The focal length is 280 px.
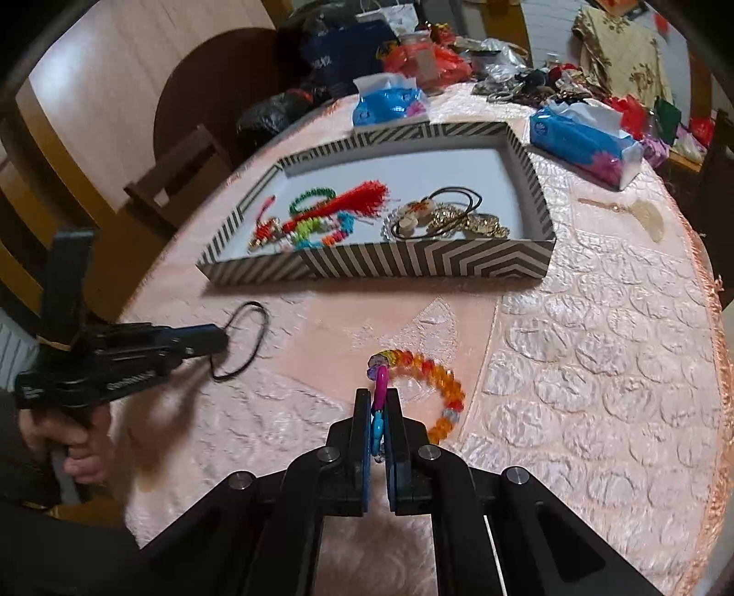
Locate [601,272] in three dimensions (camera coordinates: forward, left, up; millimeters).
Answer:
(155, -173, 40)

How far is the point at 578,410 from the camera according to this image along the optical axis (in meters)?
0.120

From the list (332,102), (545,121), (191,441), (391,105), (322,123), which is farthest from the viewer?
(332,102)

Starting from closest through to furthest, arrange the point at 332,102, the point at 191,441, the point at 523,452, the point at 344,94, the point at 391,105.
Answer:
1. the point at 523,452
2. the point at 191,441
3. the point at 391,105
4. the point at 344,94
5. the point at 332,102

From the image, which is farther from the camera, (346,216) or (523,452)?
(346,216)

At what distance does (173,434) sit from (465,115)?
23.43 inches

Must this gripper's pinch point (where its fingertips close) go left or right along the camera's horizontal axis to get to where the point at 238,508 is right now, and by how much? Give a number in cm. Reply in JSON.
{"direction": "left", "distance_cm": 3.3}

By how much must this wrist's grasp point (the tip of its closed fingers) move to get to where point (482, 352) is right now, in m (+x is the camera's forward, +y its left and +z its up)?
(0.029, -0.066, 0.021)

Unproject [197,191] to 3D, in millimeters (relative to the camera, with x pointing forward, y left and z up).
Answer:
(753, 586, 458)

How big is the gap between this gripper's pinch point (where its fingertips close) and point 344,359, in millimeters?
61

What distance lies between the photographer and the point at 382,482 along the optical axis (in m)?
0.136

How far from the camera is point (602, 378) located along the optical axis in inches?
4.81

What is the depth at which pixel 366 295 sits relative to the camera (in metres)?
0.209

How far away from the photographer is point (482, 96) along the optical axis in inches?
16.46

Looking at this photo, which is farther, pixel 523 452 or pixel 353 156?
pixel 353 156

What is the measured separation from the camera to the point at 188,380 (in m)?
0.224

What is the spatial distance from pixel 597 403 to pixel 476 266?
117mm

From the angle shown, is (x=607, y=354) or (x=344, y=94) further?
(x=344, y=94)

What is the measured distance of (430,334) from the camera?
0.576 feet

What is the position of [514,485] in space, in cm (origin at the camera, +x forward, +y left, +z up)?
(6.1, -4.0, -4.3)

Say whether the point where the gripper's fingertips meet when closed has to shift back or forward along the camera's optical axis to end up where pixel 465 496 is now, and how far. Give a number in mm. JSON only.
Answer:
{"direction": "back", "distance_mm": 71}

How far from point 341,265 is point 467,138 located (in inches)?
9.55

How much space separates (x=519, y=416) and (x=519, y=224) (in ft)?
0.504

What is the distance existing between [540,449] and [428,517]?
68mm

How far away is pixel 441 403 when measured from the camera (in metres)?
0.151

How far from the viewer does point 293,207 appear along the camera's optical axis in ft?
1.032

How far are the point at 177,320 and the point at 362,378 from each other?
0.255 meters
